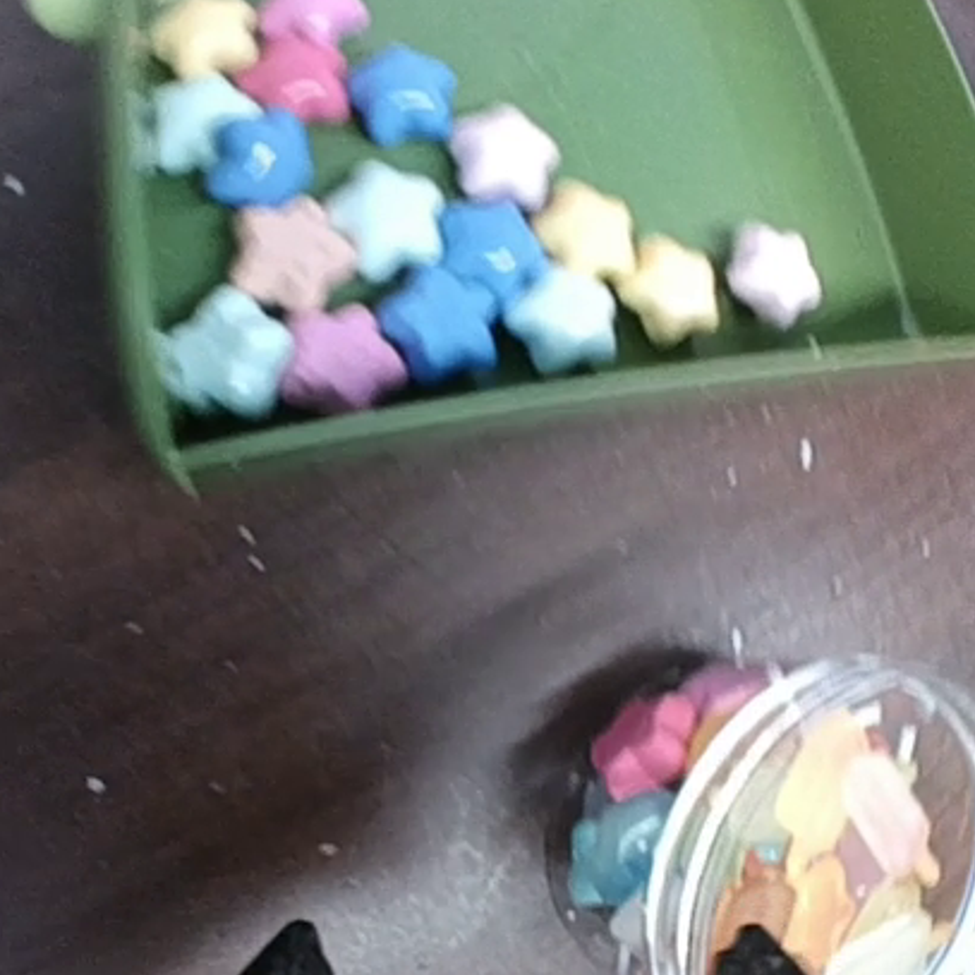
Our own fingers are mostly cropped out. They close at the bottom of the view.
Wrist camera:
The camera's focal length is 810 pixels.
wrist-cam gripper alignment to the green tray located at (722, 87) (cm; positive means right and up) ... [5.3, 12.2]
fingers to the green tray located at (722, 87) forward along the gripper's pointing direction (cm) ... 16.2
